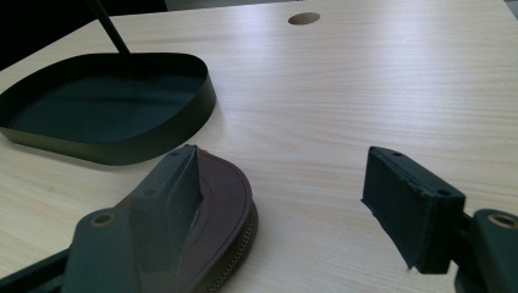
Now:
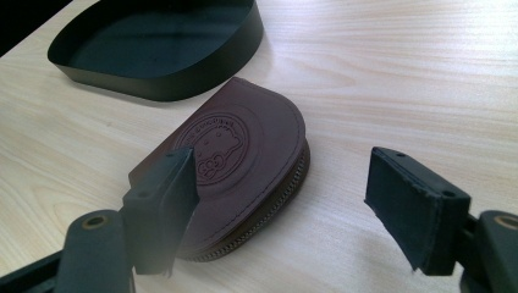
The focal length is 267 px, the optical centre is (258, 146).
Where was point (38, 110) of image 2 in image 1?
out of view
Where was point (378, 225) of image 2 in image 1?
[321, 284]
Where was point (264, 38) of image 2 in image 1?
[216, 106]
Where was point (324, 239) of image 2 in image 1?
out of view
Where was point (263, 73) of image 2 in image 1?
[215, 139]
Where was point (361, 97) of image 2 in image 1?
[302, 161]
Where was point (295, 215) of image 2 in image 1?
[244, 280]
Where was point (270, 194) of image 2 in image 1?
[219, 260]
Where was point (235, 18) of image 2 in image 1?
[190, 87]
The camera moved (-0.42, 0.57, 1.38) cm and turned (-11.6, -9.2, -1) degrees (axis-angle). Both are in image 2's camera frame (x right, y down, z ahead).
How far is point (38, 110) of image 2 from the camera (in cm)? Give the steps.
In image 1: out of view, so can't triangulate
Depth by eye ≈ 31.2 cm
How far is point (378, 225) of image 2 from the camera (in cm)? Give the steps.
In image 1: (321, 284)
Lens distortion: small
Corrected for the turn = (321, 284) rotated by (11.6, 9.2, 1) degrees = (359, 227)
Shift in x = 359 − 378 = -19 px
Pixels from centre = 359 − 258 = 101 px
Depth = (focal length × move right − pixels from centre × move ahead) ÷ shift = (267 × (-0.42) − 101 × 1.38) ÷ (-19) = (-112.14 − 139.38) ÷ (-19) = -251.52 ÷ (-19) = 13.2 cm
